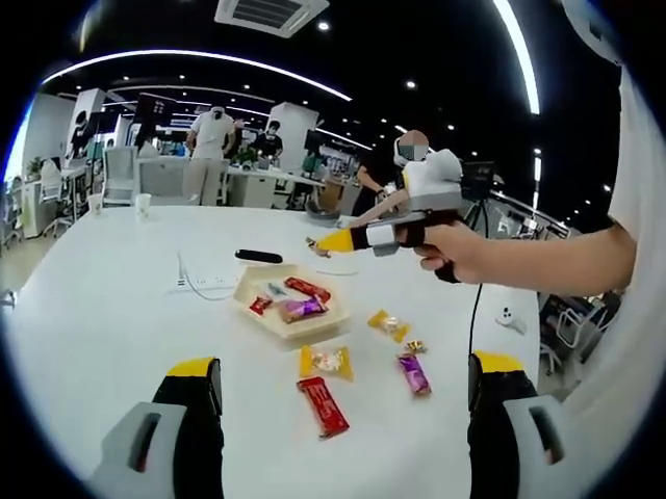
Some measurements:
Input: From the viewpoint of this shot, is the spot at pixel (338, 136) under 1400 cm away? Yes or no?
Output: yes
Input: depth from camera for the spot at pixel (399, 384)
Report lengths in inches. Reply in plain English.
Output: The z-distance from the camera to the spot at pixel (399, 384) is 11.0 in.
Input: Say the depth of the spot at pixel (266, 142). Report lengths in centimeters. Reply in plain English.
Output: The camera is separated from the spot at pixel (266, 142) by 349.1 cm.
